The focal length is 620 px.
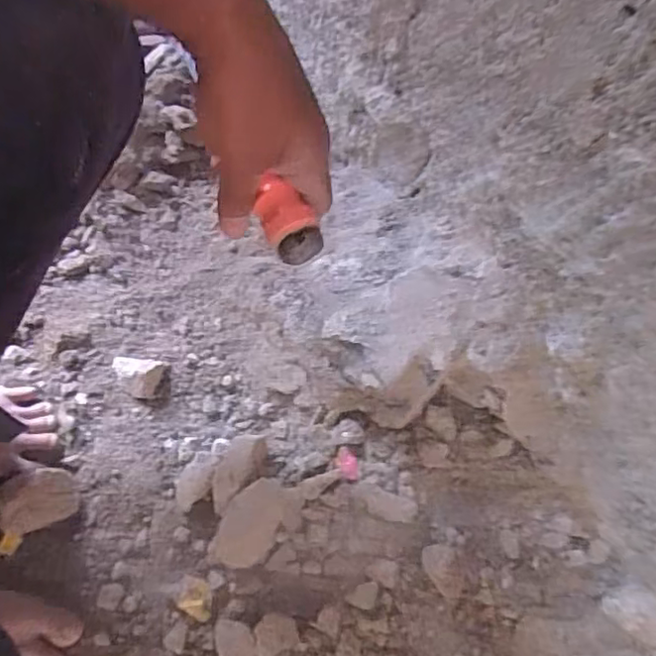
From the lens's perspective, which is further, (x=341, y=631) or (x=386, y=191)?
(x=386, y=191)

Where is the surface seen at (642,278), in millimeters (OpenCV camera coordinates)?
(190, -29, 388)

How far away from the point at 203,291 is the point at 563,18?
45.5cm

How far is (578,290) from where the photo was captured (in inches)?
17.57

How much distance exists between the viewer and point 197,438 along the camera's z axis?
2.104 feet

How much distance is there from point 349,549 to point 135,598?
0.21 metres

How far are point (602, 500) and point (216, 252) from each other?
0.47 m

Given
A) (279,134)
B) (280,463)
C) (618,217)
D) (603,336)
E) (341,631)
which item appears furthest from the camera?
(280,463)

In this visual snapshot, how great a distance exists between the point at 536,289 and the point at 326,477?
252 mm

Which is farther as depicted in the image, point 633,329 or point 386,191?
point 386,191

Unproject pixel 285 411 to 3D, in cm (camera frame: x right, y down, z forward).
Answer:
(-4.4, 8.7, 63.5)

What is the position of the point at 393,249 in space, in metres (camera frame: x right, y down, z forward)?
(0.063, -0.075, 0.604)

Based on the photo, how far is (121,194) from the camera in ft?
2.39

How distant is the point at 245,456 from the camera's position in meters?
0.60

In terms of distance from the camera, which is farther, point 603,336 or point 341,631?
point 341,631

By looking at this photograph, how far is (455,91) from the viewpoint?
473 mm

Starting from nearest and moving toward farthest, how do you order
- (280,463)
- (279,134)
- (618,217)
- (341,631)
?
(279,134) → (618,217) → (341,631) → (280,463)

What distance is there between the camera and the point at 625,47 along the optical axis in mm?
329

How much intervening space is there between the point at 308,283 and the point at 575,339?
0.848 ft

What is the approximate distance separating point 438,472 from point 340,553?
0.398ft

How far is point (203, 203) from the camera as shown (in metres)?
0.75

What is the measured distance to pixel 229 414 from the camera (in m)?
0.65

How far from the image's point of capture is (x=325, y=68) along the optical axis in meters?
0.63
